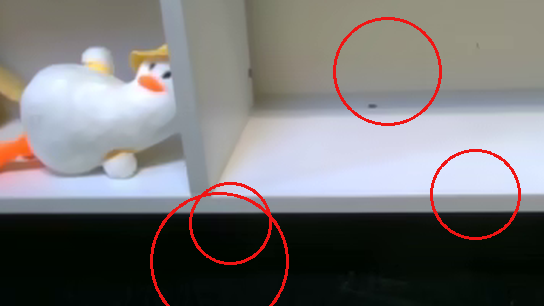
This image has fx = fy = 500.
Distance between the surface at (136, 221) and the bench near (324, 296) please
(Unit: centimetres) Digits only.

17.5

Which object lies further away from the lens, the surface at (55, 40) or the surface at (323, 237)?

surface at (55, 40)

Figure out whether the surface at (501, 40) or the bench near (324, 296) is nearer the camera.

bench near (324, 296)

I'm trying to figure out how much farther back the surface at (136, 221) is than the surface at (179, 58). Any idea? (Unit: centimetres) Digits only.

10.6

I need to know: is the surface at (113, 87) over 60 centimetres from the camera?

nope

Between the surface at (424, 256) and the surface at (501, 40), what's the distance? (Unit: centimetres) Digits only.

23.6

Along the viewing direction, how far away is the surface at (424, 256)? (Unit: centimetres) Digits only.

35.4

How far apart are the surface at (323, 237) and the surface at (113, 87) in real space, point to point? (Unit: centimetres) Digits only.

19.0

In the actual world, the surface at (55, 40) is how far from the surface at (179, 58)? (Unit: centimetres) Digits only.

24.3

